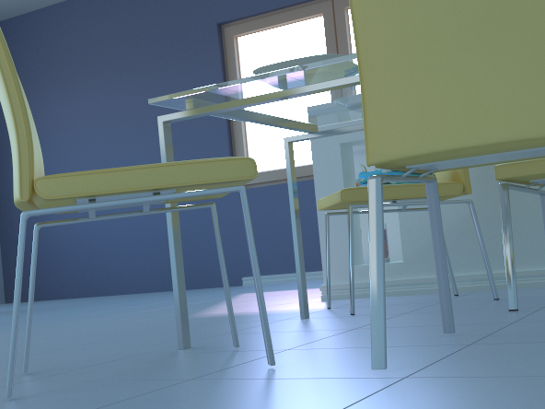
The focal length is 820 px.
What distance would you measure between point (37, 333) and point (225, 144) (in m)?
3.35

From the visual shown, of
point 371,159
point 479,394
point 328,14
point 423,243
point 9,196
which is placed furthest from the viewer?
point 9,196

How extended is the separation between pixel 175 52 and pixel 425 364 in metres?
5.34

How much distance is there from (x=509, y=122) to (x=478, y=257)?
1.84 metres

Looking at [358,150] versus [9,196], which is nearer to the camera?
[358,150]

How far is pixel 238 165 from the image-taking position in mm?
1451

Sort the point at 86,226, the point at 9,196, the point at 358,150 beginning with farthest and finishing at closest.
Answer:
1. the point at 9,196
2. the point at 86,226
3. the point at 358,150

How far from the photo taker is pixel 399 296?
3.13 m

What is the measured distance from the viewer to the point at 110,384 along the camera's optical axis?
142 cm

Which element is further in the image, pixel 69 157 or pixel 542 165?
pixel 69 157

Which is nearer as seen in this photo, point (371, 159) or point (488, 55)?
point (488, 55)

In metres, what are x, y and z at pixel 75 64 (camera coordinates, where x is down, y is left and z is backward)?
(-1.16, 1.64, -6.86)

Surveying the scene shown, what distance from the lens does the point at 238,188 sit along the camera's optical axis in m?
1.45

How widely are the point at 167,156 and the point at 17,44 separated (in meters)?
5.76

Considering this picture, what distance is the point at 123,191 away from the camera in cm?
141

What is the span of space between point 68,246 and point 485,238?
465 cm

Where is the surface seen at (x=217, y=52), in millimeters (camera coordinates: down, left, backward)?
(-1135, 412, -6176)

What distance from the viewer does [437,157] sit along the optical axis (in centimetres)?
132

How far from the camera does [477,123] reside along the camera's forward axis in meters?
1.24

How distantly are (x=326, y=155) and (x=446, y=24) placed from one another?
6.70 feet

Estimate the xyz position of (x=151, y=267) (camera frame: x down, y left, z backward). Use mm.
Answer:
(502, 962, -6465)

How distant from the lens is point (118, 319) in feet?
11.0

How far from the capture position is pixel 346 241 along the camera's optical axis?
325 cm
